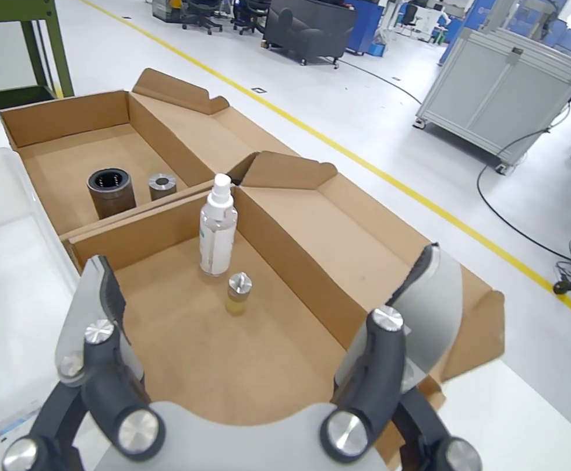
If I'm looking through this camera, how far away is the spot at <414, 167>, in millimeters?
2117 mm
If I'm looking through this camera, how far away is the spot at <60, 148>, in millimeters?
445 mm
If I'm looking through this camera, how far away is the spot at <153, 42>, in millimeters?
2830 mm
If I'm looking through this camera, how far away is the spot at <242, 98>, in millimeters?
2268 mm
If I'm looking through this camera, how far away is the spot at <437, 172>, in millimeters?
2146 mm
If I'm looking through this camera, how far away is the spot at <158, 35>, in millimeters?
3037 mm
